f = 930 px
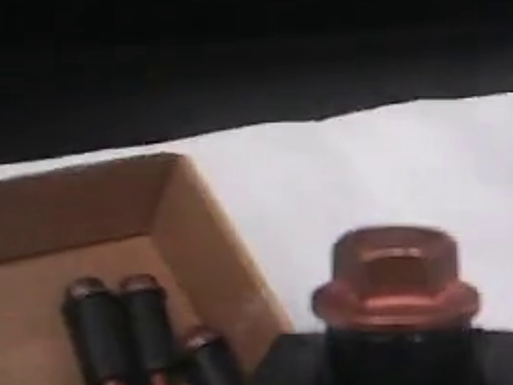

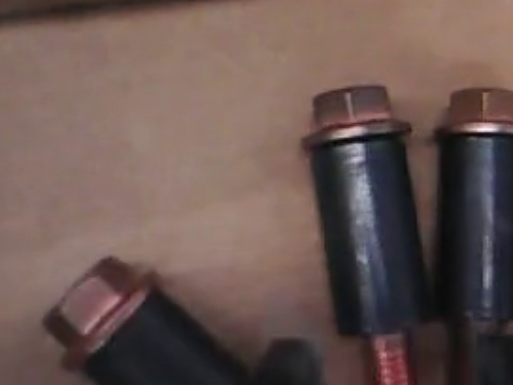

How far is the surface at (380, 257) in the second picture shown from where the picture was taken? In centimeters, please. Roughly 16.7 centimeters.
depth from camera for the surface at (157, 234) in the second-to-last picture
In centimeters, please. Around 38.3 centimeters.
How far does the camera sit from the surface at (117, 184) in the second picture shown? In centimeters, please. Around 17.4 centimeters.
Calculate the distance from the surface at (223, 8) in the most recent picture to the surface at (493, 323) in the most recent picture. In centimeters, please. 7.8 centimeters or so.
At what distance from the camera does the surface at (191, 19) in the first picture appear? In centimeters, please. It's roughly 48.9 centimeters from the lens.
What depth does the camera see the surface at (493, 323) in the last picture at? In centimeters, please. That's 17.0 centimeters.
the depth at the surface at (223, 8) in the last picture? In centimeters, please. Around 17.9 centimeters.
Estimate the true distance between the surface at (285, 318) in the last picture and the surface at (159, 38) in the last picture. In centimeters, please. About 5.8 centimeters.
